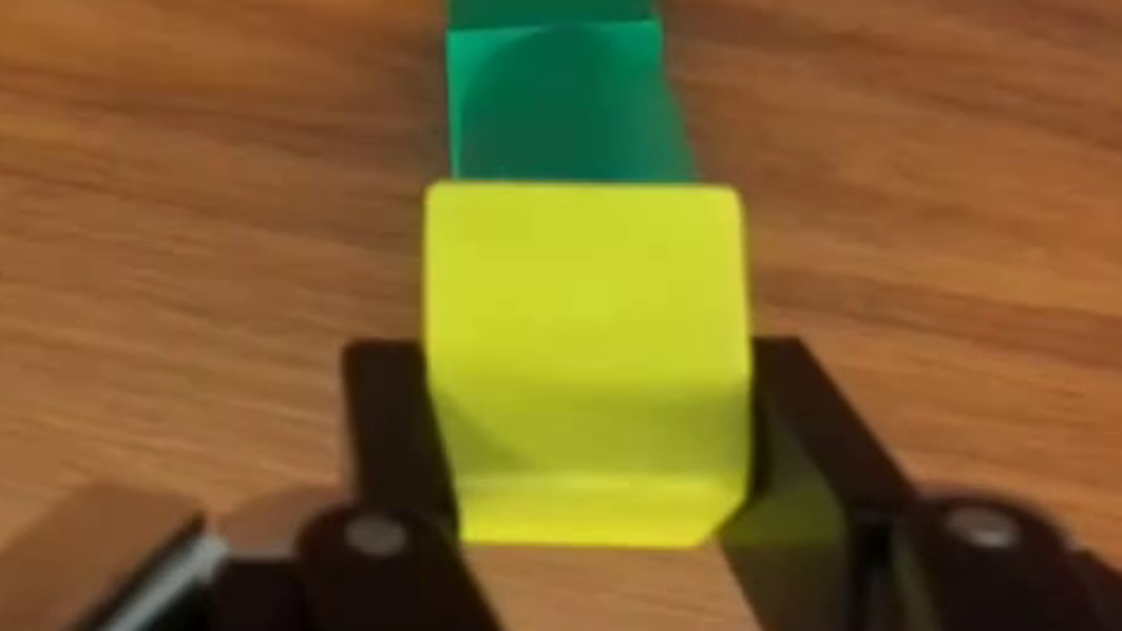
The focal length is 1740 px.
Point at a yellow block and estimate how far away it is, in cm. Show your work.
Pixel: (589, 357)
Endpoints: (588, 186), (588, 544)
Size in pixels = 544 - 186 = 358 px
Real size: about 3.4 cm
Distance = focal length * real size / size in pixels = 1740 * 3.4 / 358 = 16.5 cm
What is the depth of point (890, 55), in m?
0.277
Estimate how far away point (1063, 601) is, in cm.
11.9
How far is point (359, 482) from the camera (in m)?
0.138
